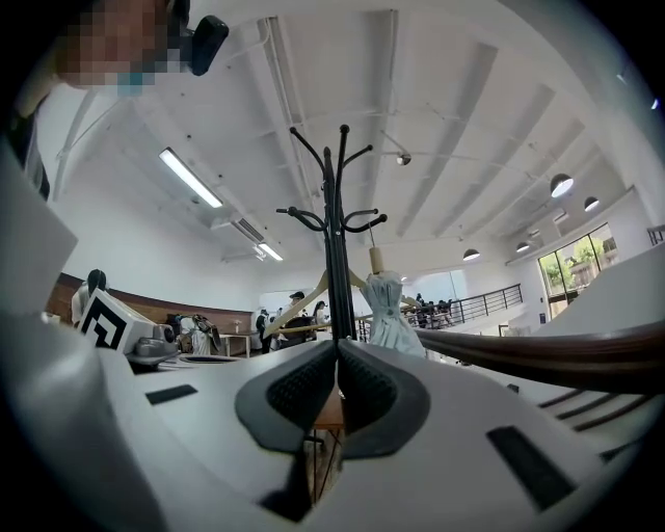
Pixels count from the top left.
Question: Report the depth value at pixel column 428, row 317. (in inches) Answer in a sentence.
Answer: From the lens, pixel column 428, row 317 is about 195.9 in away.

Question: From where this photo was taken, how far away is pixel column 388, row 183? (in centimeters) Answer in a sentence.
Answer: Pixel column 388, row 183 has a depth from the camera of 292.6 cm.

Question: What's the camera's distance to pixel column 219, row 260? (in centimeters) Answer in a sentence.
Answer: Pixel column 219, row 260 lies at roughly 361.4 cm from the camera.

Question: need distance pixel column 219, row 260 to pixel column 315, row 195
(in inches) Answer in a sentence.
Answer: The vector from pixel column 219, row 260 to pixel column 315, row 195 has a length of 118.7 in.

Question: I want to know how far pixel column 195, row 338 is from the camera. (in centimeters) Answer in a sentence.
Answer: From the lens, pixel column 195, row 338 is about 196.6 cm away.

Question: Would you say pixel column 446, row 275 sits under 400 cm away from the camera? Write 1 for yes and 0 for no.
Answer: 0

